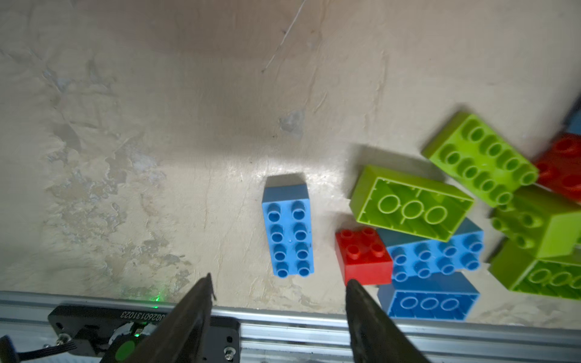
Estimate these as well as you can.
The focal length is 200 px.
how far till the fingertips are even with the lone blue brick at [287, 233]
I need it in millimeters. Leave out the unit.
49
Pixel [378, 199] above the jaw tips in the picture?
yes
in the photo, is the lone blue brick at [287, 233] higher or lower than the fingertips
higher
